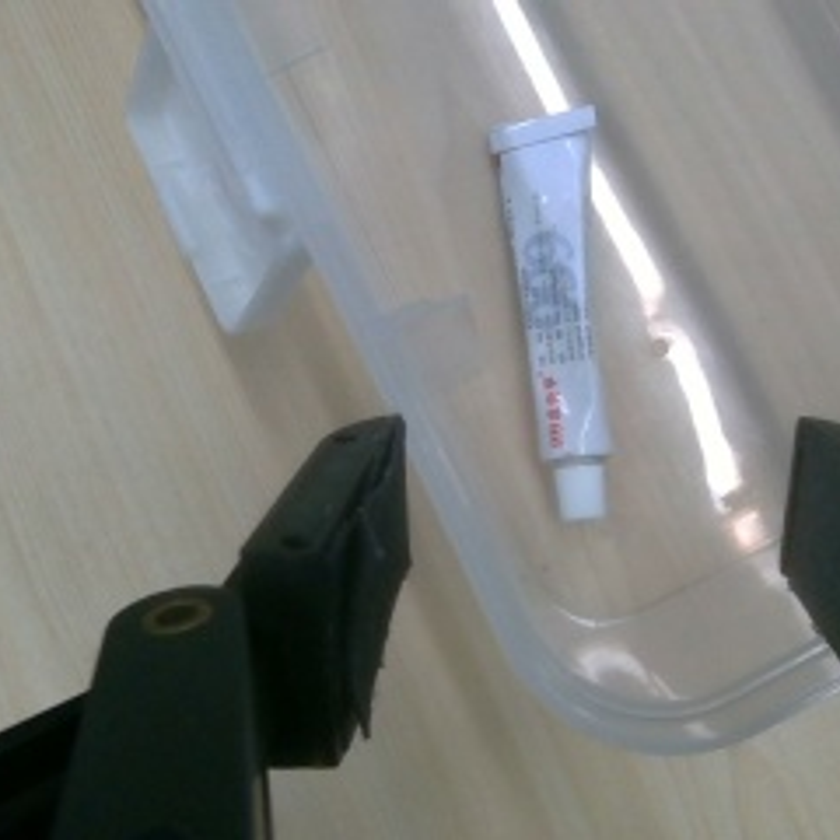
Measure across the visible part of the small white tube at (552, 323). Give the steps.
True span ≈ 12.6 cm
Edges: (541, 115), (563, 517)
Span in the image = √((563 - 541)² + (517 - 115)²) = 403 px
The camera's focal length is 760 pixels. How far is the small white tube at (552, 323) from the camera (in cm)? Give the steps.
Depth = focal length × true span / span in the image = 760 × 12.6 / 403 = 23.8 cm
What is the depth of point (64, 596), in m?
0.240
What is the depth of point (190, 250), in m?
0.195
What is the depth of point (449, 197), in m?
0.252
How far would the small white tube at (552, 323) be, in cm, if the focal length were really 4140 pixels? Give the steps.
Depth = focal length × true span / span in the image = 4140 × 12.6 / 403 = 129.4 cm
